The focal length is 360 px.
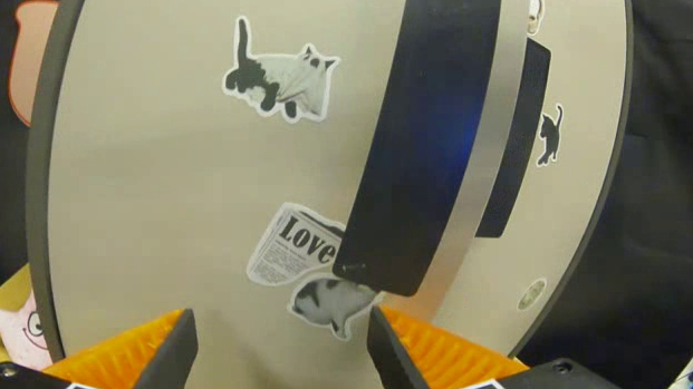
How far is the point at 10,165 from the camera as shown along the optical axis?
0.50 meters

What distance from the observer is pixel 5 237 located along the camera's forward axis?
542mm

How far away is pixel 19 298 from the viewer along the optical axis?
450 mm

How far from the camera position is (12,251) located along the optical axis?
558 mm

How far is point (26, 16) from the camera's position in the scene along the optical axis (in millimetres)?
406

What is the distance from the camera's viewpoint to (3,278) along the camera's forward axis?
0.56m
